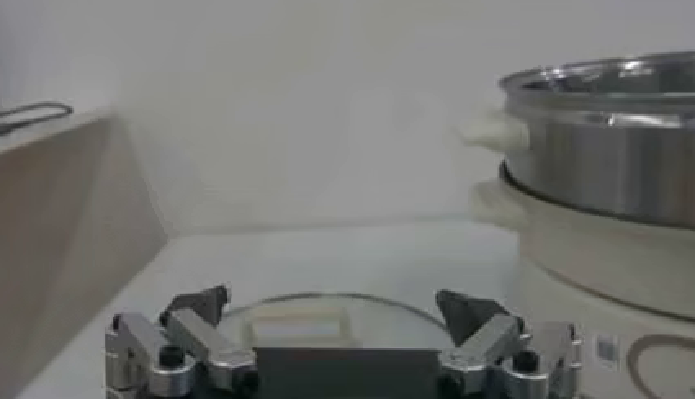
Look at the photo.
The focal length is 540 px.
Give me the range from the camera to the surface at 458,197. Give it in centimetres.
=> 76.1 cm
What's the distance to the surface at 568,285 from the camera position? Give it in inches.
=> 15.5 in
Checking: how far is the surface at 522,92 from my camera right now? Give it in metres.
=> 0.386 m
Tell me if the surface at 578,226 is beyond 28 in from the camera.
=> no
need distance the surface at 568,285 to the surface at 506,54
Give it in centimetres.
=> 39.7 cm
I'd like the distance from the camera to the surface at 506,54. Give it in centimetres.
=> 69.9 cm
